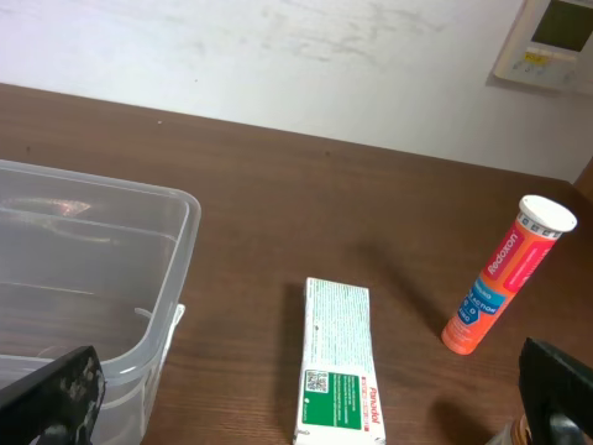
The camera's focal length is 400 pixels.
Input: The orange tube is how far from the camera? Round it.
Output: 27 cm
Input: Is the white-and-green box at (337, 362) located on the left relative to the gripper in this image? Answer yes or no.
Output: No
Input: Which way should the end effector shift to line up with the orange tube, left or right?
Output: Right
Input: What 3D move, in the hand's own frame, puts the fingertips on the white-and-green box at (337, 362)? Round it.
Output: Right 3 cm, then down 12 cm, then forward 12 cm
